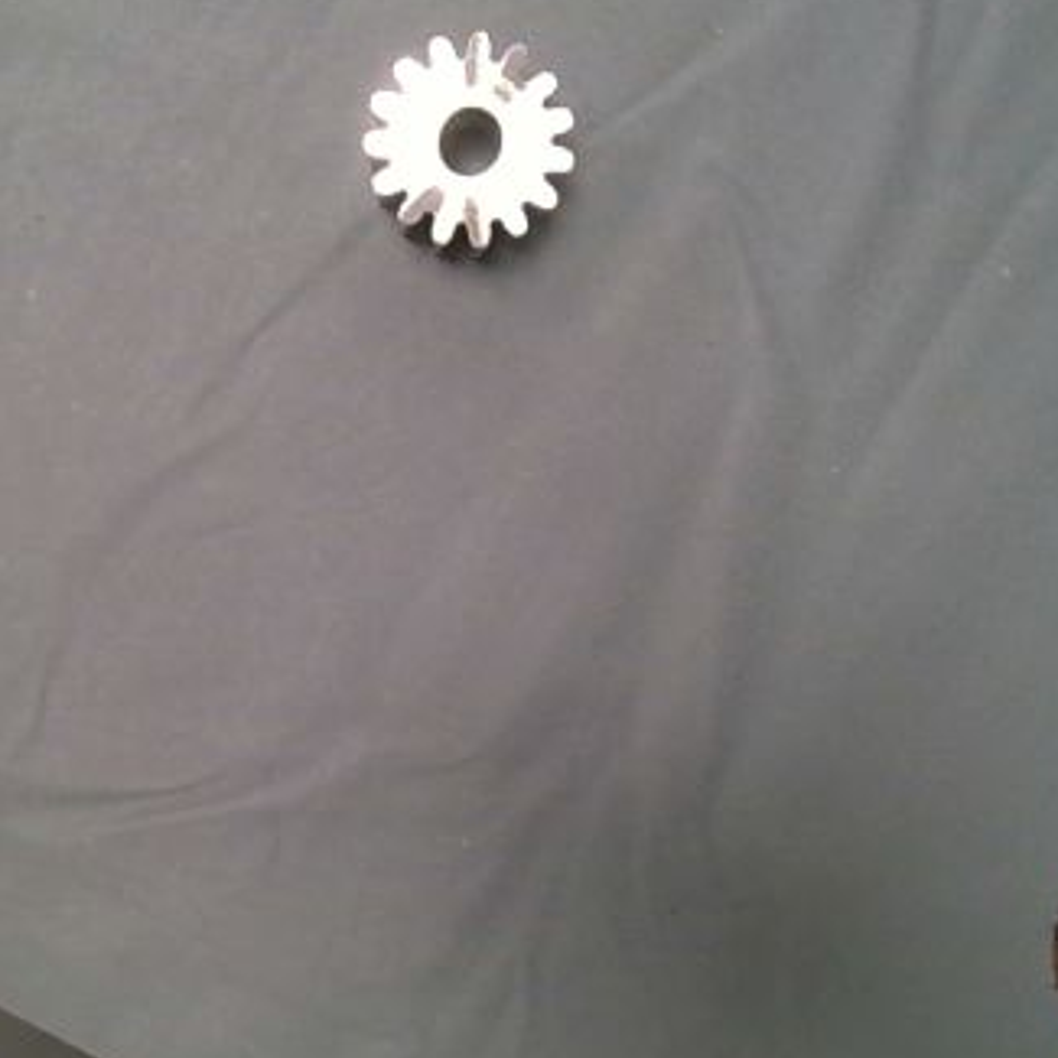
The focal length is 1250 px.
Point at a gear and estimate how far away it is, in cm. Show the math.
Location: (470, 154)
Opposite edges: (399, 62), (531, 210)
Size in the image = sqrt((531 - 399)^2 + (210 - 62)^2) = 198 px
Actual size ≈ 5.0 cm
Distance from the camera = focal length * actual size / size in the image = 1250 * 5.0 / 198 = 31.6 cm
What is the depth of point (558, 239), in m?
0.339
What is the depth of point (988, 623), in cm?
35.5
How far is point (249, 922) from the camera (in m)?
0.377
